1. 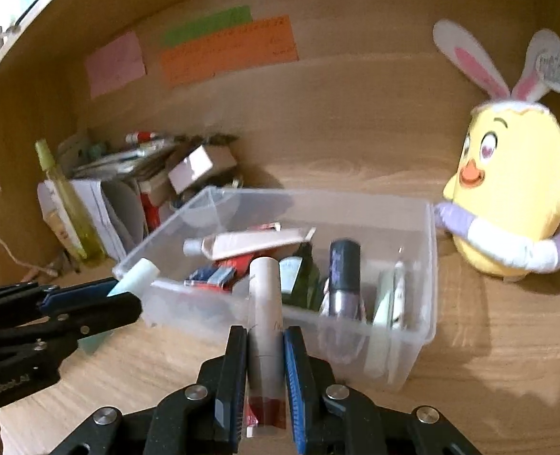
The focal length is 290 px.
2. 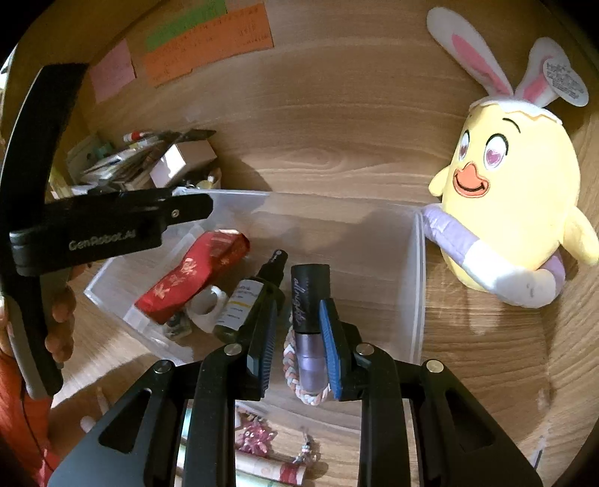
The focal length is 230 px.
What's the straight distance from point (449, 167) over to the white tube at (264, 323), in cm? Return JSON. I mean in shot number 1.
{"answer_cm": 33.8}
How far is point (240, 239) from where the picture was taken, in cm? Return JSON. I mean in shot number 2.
{"answer_cm": 23.3}
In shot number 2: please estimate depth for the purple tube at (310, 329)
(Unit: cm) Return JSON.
{"answer_cm": 13.3}
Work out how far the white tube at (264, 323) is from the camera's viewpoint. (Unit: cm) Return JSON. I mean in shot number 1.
{"answer_cm": 11.6}
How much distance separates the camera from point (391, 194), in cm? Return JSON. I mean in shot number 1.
{"answer_cm": 38.4}
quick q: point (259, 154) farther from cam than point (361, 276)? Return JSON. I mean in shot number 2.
{"answer": true}
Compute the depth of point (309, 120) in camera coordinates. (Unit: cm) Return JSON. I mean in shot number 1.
{"answer_cm": 37.0}
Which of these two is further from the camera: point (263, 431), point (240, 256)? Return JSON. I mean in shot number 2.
{"answer": "point (240, 256)"}
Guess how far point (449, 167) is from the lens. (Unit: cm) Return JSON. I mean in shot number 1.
{"answer_cm": 33.4}
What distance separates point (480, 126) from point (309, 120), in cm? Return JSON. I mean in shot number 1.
{"answer_cm": 21.6}
